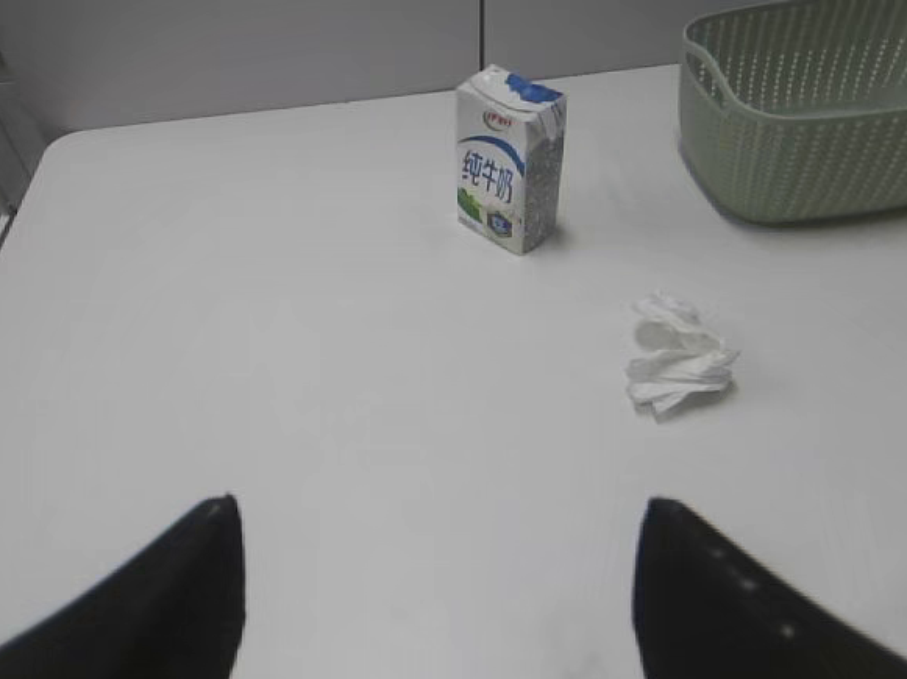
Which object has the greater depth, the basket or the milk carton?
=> the basket
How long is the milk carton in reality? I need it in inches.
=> approx. 4.4 inches
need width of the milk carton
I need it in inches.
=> approx. 2.7 inches
